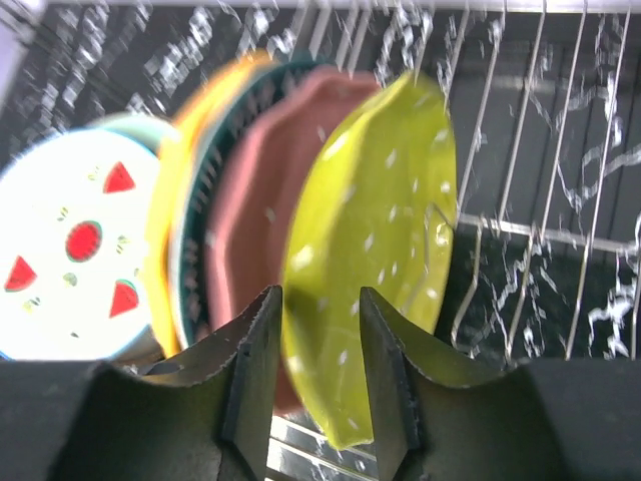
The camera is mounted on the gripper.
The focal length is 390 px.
The pink plate seen at (260, 200) lies, in relation to the yellow-green plate seen at (381, 221), on the left side of it in the image.
The correct sideways move for the gripper to line up with the orange plate seen at (190, 160) is to the left.
With the yellow-green plate seen at (381, 221) as the reference, the dish rack seen at (561, 234) lies to the right in the picture.
toward the dish rack seen at (561, 234), the camera-relative depth direction for the pink plate seen at (260, 200): farther
toward the dish rack seen at (561, 234), the camera-relative depth direction for the yellow-green plate seen at (381, 221): farther
